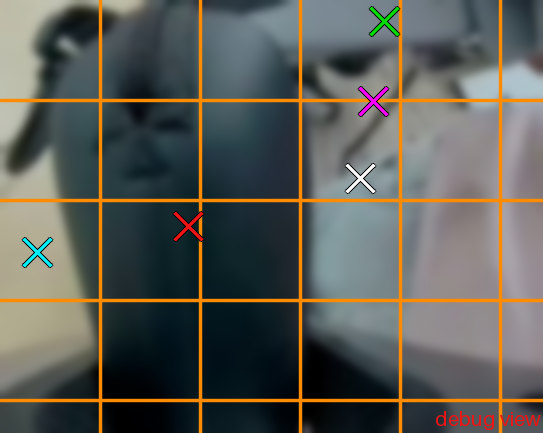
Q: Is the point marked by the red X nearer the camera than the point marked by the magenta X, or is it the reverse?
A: The point marked by the red X
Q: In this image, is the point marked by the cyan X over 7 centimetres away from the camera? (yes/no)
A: Yes
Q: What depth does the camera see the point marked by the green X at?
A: 7 centimetres
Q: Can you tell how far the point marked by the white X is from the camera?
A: 26 centimetres
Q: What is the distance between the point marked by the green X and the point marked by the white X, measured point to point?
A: 20 centimetres
